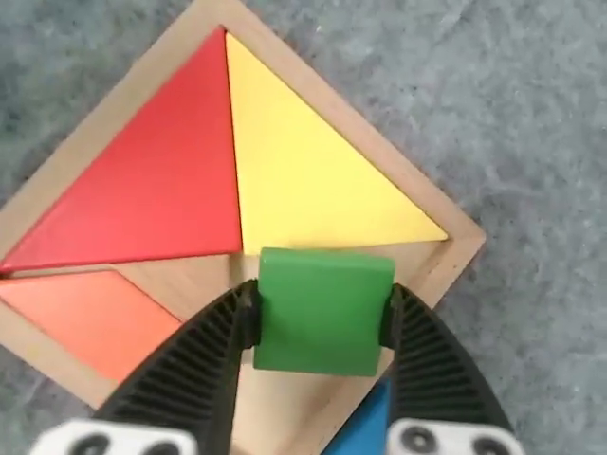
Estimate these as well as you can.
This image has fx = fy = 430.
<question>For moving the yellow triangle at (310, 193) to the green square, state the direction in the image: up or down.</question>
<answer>Down.</answer>
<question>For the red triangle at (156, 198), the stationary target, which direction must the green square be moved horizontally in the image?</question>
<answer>Left.</answer>
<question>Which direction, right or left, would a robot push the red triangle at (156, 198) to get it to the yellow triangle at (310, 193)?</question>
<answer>Right.</answer>
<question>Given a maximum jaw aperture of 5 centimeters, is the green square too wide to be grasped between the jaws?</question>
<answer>No.</answer>
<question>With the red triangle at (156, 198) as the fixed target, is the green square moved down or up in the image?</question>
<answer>Up.</answer>
